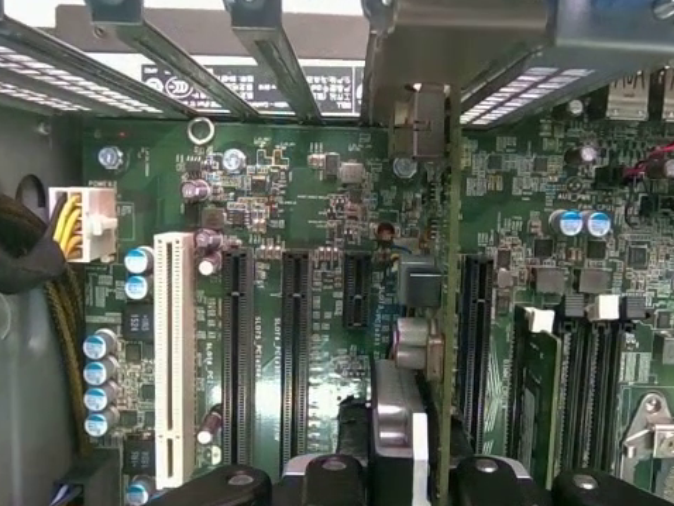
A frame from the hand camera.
Give me the range from the camera to the point at (571, 143). Reply in plain English.
Answer: The camera is 0.186 meters from the point at (571, 143).
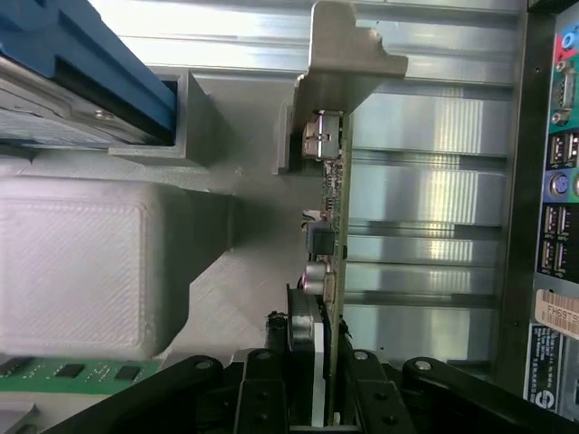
Give me the range from the camera to the gpu @ (332, 226). Reply in plain English.
Answer: The camera is 0.128 meters from the gpu @ (332, 226).
